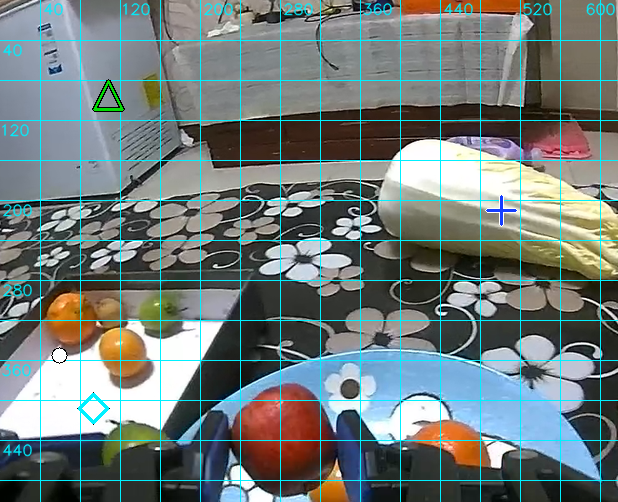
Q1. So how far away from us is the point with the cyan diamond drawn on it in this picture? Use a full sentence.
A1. The image puts the point with the cyan diamond drawn on it at a depth of 32 cm.

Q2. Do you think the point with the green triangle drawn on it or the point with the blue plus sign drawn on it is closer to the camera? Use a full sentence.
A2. In the comparison between the point with the green triangle drawn on it and the point with the blue plus sign drawn on it, the closer to the camera is the point with the blue plus sign drawn on it.

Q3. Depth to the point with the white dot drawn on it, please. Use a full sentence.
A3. The point with the white dot drawn on it lies at roughly 38 cm from the camera.

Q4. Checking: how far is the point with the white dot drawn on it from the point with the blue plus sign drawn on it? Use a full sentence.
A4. Between the point with the white dot drawn on it and the point with the blue plus sign drawn on it, the distance is 35 cm.

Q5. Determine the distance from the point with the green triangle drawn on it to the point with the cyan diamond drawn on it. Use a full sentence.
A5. From the point with the green triangle drawn on it to the point with the cyan diamond drawn on it it is 179 cm.

